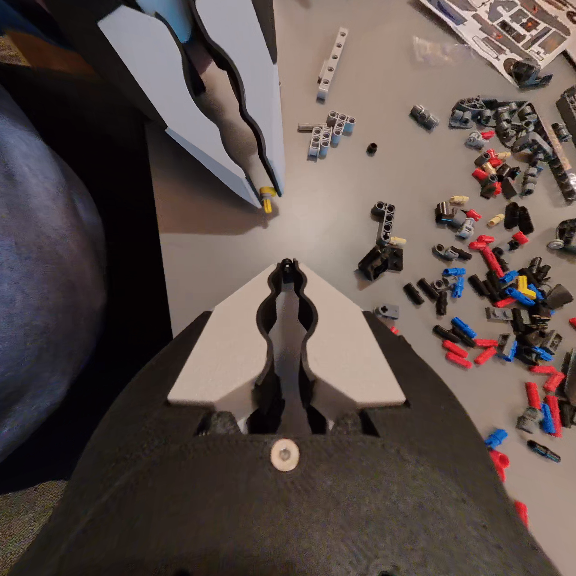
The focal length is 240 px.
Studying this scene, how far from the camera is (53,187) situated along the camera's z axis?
162 millimetres

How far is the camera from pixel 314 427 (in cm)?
13.9

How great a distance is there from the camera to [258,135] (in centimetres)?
13.8

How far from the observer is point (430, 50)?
23.1 cm

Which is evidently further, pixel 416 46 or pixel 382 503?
pixel 416 46

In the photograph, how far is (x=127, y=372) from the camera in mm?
222

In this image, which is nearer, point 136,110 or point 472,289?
point 472,289

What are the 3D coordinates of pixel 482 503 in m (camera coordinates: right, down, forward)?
(0.037, 0.041, 0.046)

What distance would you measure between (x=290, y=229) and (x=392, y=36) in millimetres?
240

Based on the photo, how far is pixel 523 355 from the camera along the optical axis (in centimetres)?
15.5

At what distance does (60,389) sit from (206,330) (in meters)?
0.13

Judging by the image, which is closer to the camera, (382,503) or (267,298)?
(382,503)

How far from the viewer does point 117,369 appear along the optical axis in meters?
0.22

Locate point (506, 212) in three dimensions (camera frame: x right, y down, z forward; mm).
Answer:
(174, -60, 192)

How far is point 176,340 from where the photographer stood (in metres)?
0.08

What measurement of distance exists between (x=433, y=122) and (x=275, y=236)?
0.562 ft
